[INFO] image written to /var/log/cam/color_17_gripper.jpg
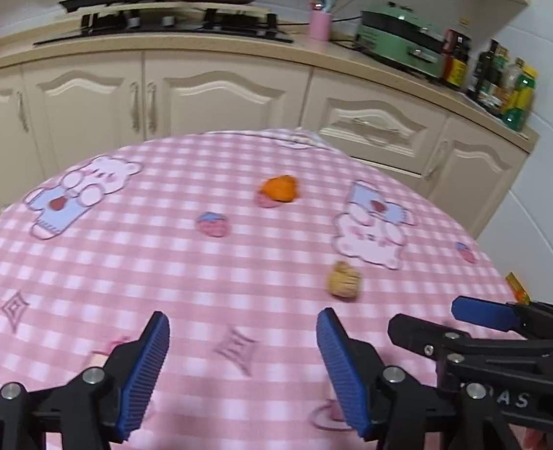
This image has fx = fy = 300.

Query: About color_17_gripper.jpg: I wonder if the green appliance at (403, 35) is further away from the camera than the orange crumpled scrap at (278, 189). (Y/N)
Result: Y.
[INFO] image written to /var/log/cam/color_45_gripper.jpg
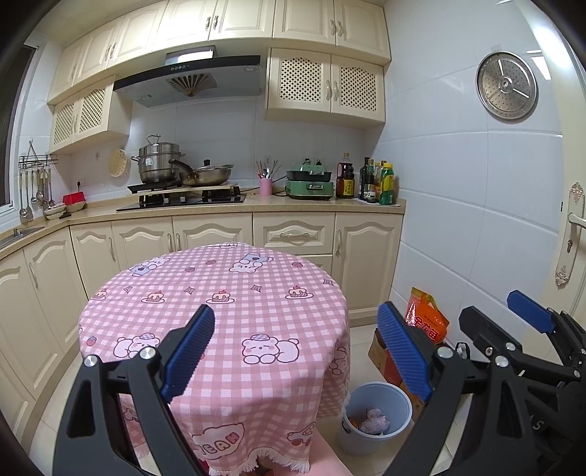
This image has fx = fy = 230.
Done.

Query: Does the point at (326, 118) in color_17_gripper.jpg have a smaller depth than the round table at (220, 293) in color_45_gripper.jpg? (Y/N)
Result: N.
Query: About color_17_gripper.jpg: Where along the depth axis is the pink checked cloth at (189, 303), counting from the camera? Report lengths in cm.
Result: 18.8
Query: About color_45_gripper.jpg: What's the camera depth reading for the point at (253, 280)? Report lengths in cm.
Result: 48.9
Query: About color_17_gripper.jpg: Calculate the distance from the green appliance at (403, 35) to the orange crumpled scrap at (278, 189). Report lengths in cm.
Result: 74.0
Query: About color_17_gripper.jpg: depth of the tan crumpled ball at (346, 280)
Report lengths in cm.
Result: 21.0
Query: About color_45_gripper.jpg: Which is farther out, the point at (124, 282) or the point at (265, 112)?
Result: point at (265, 112)
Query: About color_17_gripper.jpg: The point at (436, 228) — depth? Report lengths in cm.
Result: 31.6
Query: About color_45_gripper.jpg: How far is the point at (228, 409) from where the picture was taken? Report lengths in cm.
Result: 19.5
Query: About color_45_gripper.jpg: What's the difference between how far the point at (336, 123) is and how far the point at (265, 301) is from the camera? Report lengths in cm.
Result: 101.6
